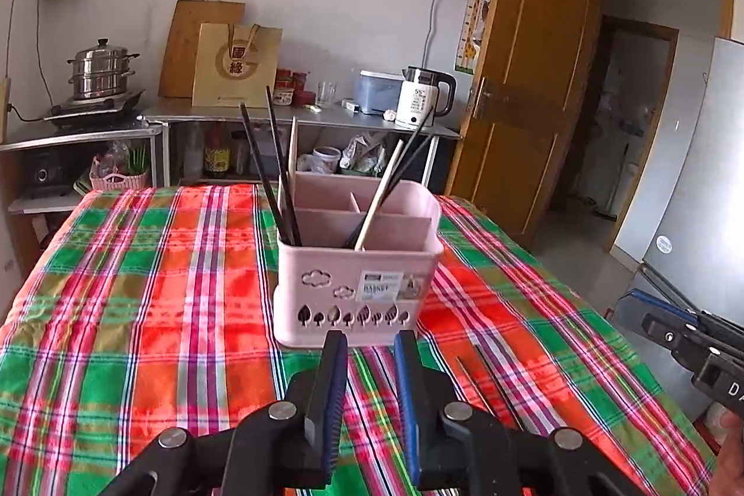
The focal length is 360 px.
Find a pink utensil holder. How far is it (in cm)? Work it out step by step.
Position in the image: (370, 293)
Edges: (279, 258), (435, 270)
Size in the image = √((435 − 279)² + (270 − 258)²) = 156 px
Physical size ≈ 13.7 cm
Depth = focal length × physical size / size in the image = 360 × 13.7 / 156 = 31.6 cm
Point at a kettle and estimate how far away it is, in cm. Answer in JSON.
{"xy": [418, 97], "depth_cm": 125.0}
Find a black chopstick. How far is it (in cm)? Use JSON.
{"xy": [298, 240], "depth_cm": 31.3}
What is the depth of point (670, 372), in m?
0.829
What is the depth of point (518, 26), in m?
1.216
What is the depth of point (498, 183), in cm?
164.4
